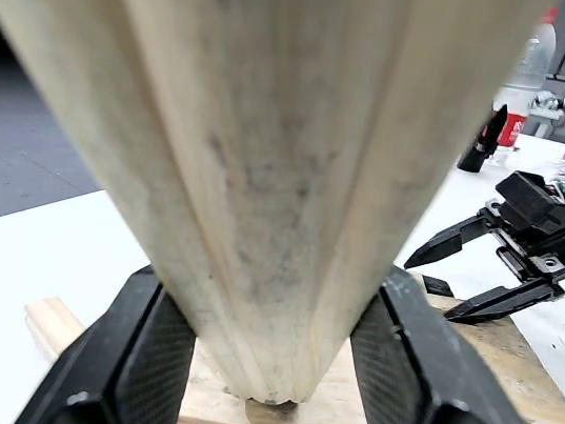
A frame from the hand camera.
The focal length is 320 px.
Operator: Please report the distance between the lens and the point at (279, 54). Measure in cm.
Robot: Roughly 3.3 centimetres.
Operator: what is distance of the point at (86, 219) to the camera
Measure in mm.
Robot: Roughly 353 millimetres.
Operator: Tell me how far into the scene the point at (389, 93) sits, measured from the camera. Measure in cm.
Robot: Roughly 3.7 centimetres.
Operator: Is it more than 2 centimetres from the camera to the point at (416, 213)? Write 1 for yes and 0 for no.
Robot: 1
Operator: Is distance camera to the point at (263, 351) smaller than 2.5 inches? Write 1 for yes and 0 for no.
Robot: 0
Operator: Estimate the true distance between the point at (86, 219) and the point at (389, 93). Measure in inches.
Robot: Roughly 15.4 inches.
